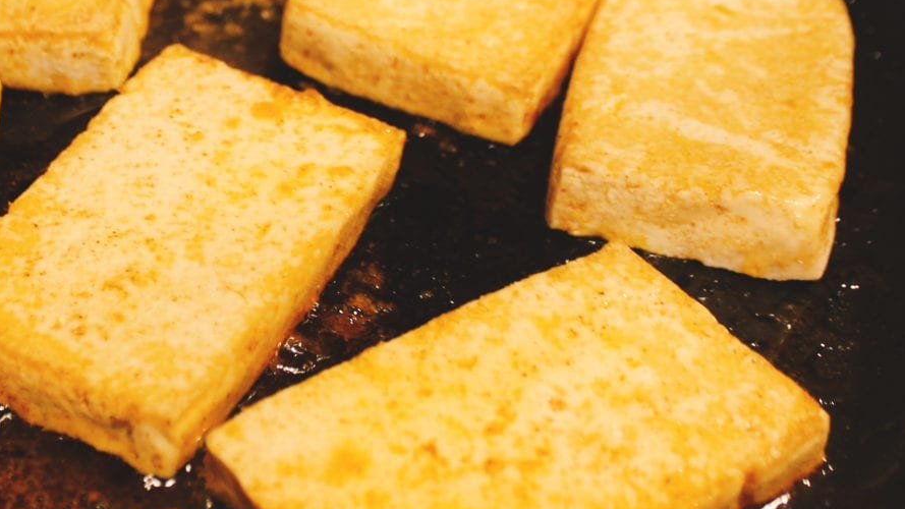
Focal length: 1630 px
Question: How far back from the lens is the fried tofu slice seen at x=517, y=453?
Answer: Maybe 20.8 cm.

